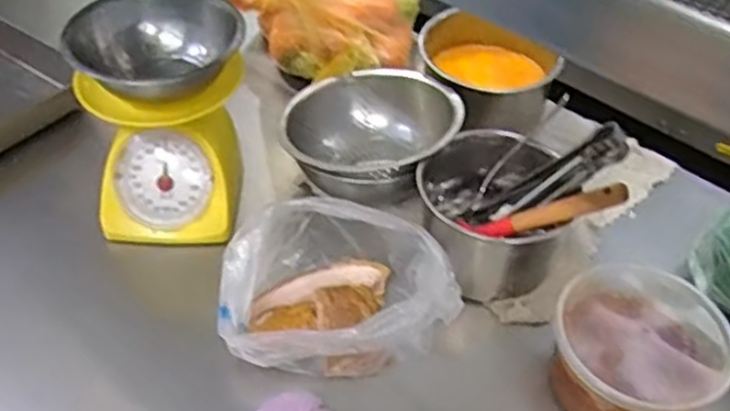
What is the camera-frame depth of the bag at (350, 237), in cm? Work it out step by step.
Edges: (219, 286), (460, 286)
Physical span across the line of sight ≈ 22.5 cm
Apparent span = 460 - 219 = 241 px
Focal length ≈ 710 px
Depth = focal length · physical span / apparent span = 710 · 22.5 / 241 = 66.3 cm
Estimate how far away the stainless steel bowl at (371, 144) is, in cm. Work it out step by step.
Edges: (279, 125), (463, 125)
Physical span across the line of sight ≈ 21.0 cm
Apparent span = 463 - 279 = 184 px
Depth = focal length · physical span / apparent span = 710 · 21.0 / 184 = 81.0 cm
